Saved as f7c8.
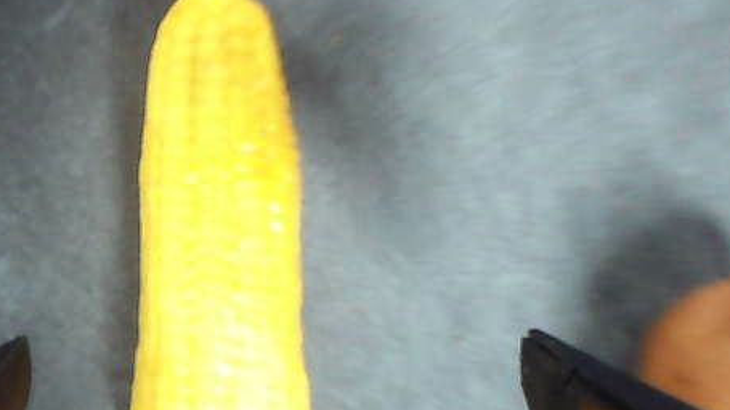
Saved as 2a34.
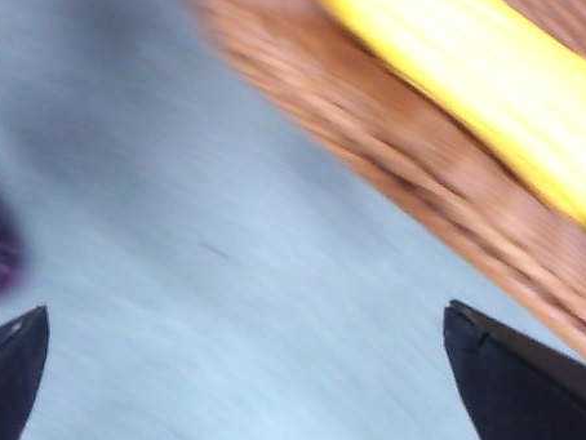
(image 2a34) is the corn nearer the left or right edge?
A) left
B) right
B
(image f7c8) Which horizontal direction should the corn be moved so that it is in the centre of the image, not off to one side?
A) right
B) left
A
